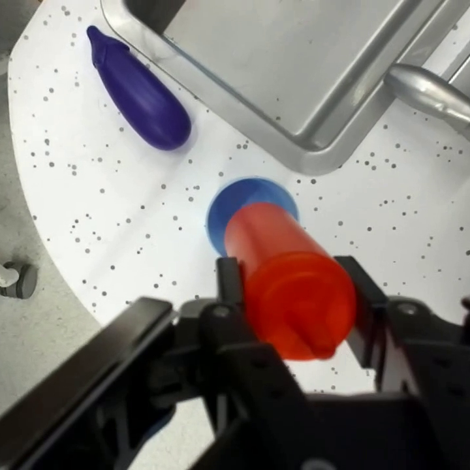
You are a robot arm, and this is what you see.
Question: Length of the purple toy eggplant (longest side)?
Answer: It measures roughly 7.6cm.

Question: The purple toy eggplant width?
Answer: That'd be about 2.7cm.

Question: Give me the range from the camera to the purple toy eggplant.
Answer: It's 27.4cm away.

